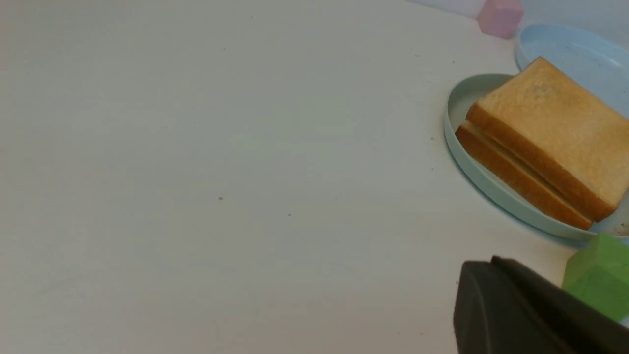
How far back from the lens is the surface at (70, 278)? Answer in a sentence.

Judging by eye, the surface at (70, 278) is 20.6 centimetres from the camera.

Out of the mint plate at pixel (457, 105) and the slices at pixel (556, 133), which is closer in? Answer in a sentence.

Of the mint plate at pixel (457, 105) and the slices at pixel (556, 133), the lower depth value goes to the slices.

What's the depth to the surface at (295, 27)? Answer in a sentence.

From the lens, the surface at (295, 27) is about 42.6 centimetres away.

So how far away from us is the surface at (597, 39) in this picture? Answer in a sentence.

The depth of the surface at (597, 39) is 53.6 centimetres.

